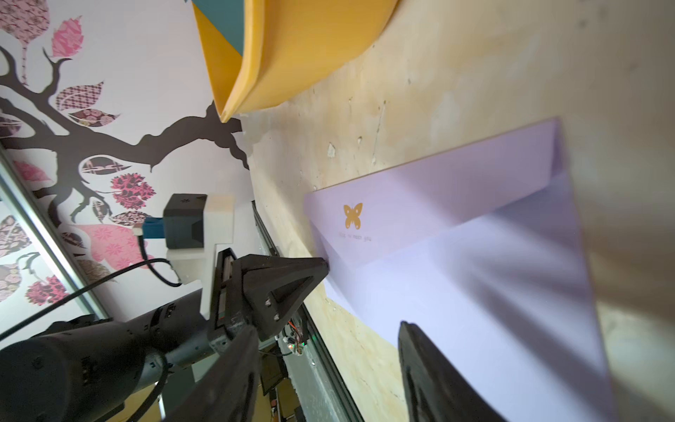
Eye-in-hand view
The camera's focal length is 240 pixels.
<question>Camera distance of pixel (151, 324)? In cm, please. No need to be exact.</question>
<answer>I'd say 21 centimetres.</answer>
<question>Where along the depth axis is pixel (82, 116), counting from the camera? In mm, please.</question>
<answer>Approximately 475 millimetres.</answer>
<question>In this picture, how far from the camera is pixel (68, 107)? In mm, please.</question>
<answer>The depth is 461 millimetres.</answer>
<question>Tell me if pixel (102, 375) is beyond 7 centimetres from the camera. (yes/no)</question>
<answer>yes</answer>
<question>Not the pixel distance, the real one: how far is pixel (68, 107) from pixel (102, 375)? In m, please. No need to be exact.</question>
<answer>approx 0.55 metres</answer>
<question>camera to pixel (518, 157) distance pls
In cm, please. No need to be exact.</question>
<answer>That's 7 centimetres.</answer>
